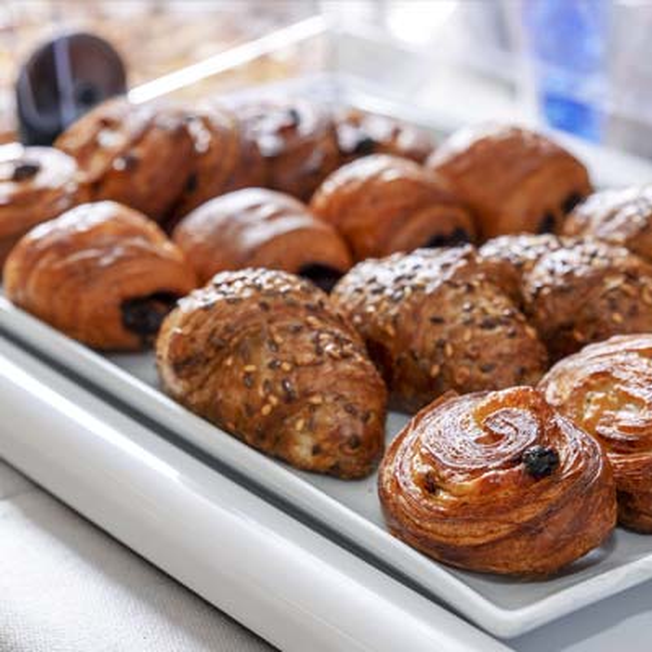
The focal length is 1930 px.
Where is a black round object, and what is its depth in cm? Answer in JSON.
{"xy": [66, 83], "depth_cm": 88.6}
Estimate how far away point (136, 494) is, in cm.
61.5
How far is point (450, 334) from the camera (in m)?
0.661
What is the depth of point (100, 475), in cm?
62.4
